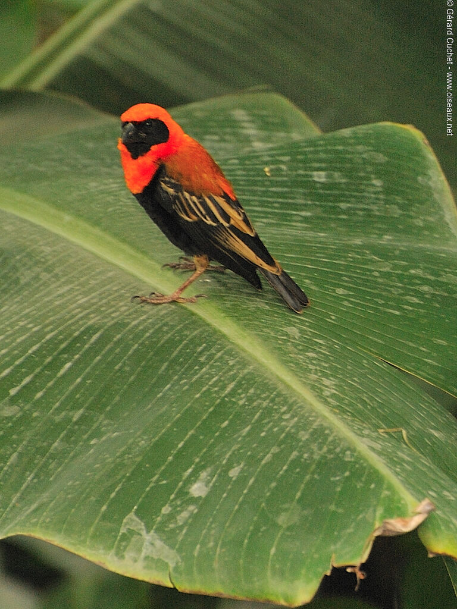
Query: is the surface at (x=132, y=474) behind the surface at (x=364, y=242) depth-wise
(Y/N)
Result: N
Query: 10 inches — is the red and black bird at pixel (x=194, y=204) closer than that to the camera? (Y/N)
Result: N
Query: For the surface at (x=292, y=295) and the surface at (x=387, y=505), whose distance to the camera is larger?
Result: the surface at (x=292, y=295)
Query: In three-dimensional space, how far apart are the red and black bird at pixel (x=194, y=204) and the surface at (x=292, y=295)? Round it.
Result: about 2 inches
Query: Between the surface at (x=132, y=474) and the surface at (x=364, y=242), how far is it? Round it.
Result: about 6 inches
